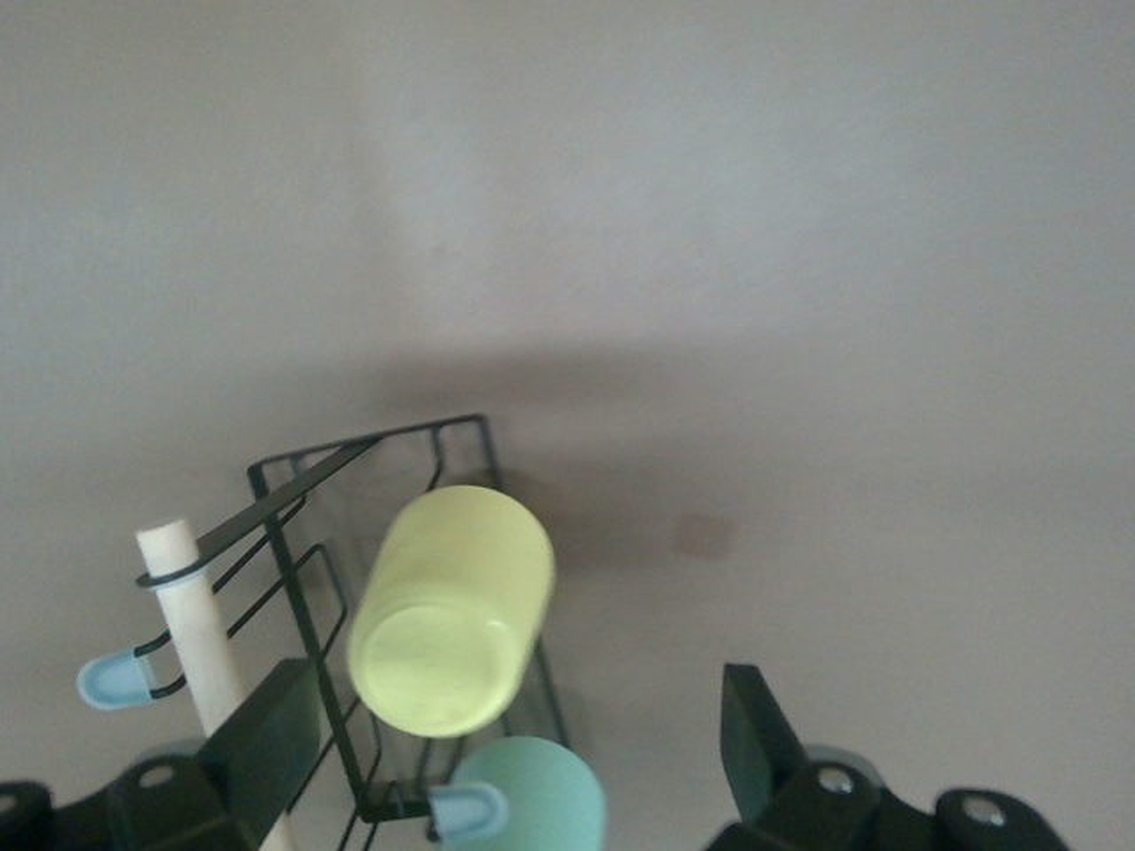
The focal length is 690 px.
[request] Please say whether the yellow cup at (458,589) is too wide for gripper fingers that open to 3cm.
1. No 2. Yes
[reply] 2. Yes
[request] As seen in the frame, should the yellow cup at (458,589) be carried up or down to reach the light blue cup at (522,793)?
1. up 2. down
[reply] 2. down
